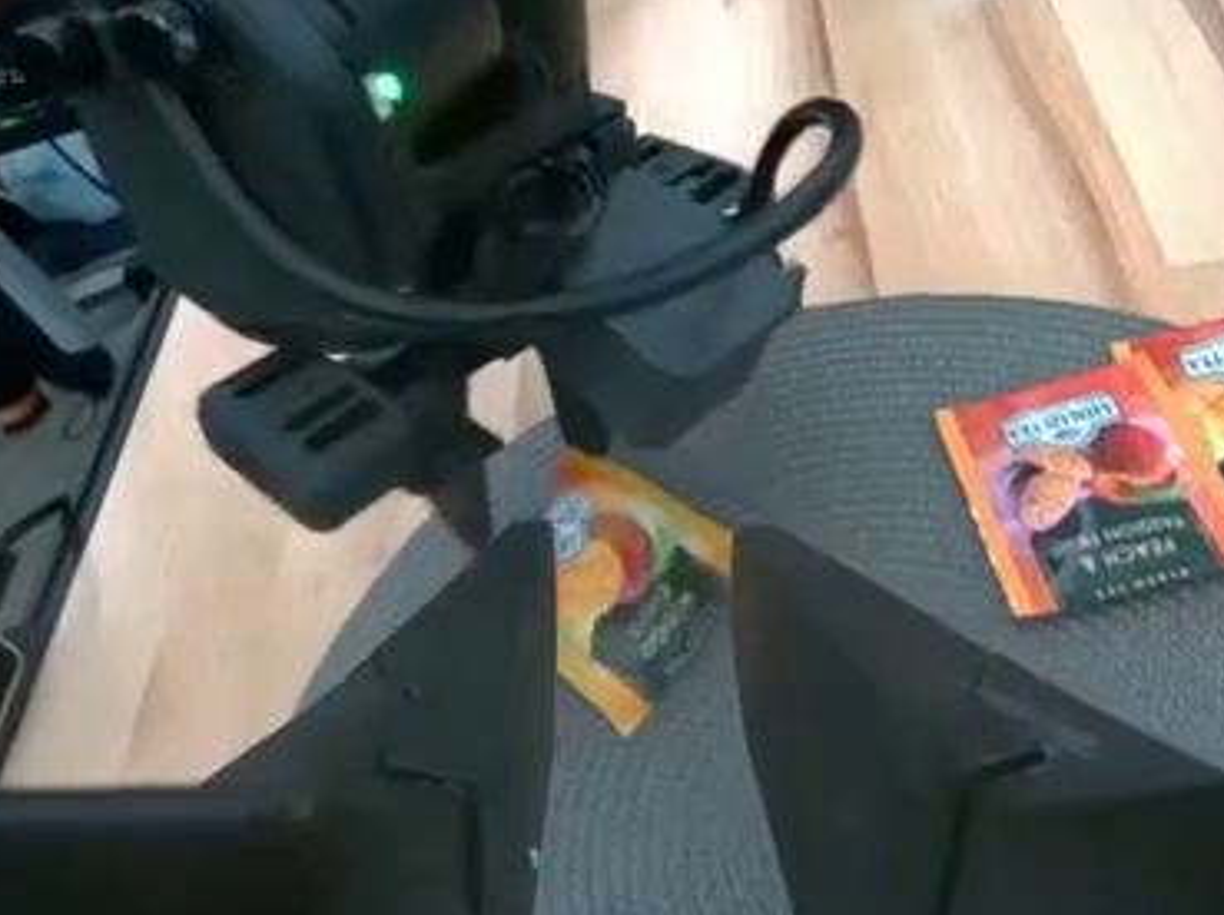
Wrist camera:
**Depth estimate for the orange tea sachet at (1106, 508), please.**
approximately 30.2 centimeters

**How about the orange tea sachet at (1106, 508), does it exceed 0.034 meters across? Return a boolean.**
true

